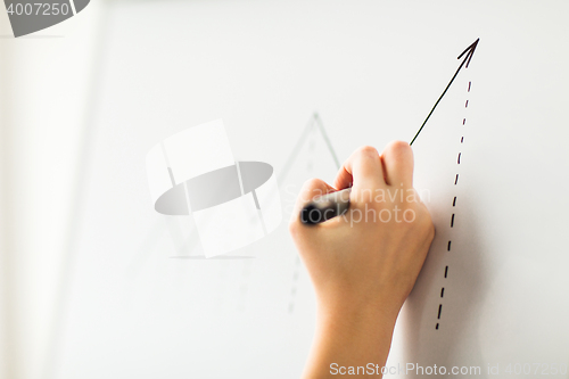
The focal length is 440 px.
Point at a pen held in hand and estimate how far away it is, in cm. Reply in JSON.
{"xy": [326, 207], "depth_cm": 26.9}
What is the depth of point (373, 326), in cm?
26.9
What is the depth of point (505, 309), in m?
0.252
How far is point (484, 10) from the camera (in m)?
0.290
